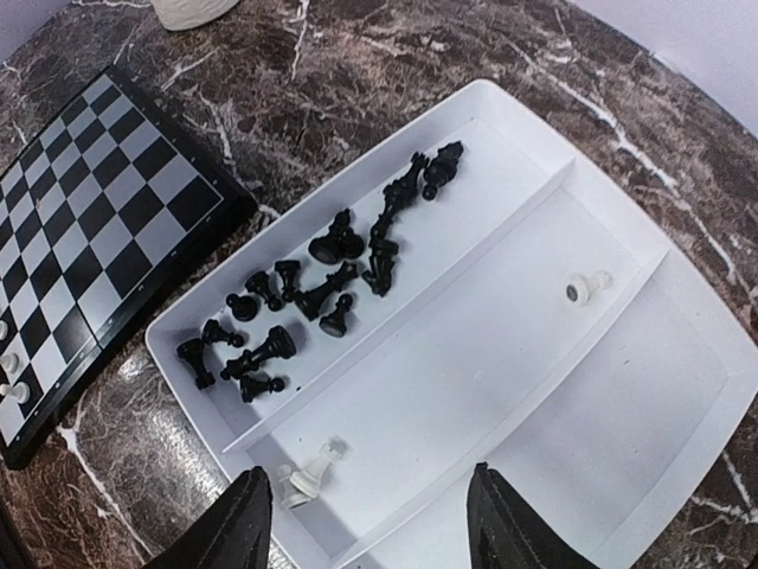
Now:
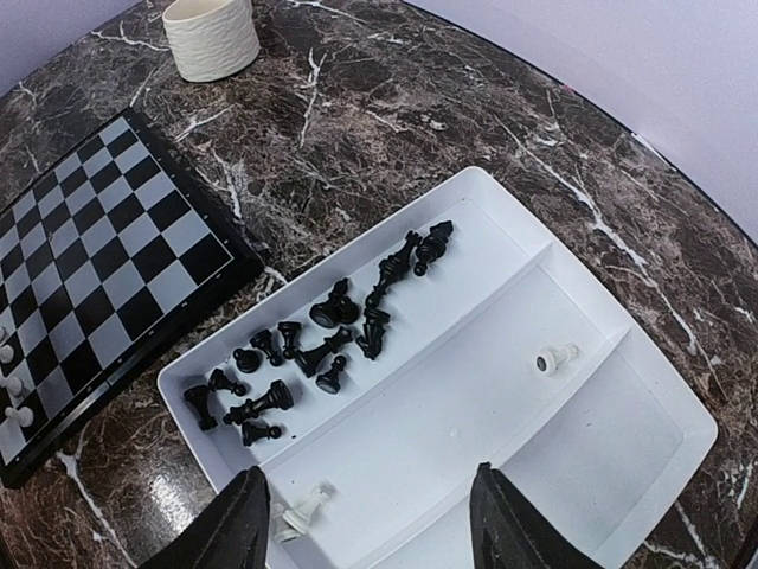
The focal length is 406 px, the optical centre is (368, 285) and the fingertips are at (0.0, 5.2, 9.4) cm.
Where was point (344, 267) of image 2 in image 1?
[343, 196]
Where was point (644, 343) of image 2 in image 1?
[684, 269]
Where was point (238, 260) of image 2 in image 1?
[229, 200]
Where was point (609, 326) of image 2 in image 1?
[644, 251]
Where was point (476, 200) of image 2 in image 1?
[487, 119]
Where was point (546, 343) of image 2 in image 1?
[574, 270]
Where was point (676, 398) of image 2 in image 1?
[720, 331]
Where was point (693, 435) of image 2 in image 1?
[739, 374]
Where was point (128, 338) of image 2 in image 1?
[118, 296]
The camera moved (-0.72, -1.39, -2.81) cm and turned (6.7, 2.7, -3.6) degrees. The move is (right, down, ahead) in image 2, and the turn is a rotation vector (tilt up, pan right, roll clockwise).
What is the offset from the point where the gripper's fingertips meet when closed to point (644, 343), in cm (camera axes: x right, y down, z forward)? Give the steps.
In image 1: (684, 269)
Lens distortion: too large to triangulate
Depth ≈ 22.4 cm
Right of the camera ≈ 18.3 cm
Down from the camera ≈ 3.8 cm
Offset = (right, down, depth) − fingertips = (18.3, 3.8, 22.4) − (0.0, 5.2, 9.4) = (18.3, -1.4, 13.0) cm
Between the fingers? no
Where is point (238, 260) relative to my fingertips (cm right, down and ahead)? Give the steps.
In image 1: (229, 200)
Lens distortion: too large to triangulate
Depth ≈ 27.6 cm
Right of the camera ≈ -9.1 cm
Down from the camera ≈ -1.8 cm
Offset = (right, down, depth) − fingertips = (-9.1, -1.8, 27.6) − (0.0, 5.2, 9.4) = (-9.1, -7.0, 18.2) cm
Between the fingers? no
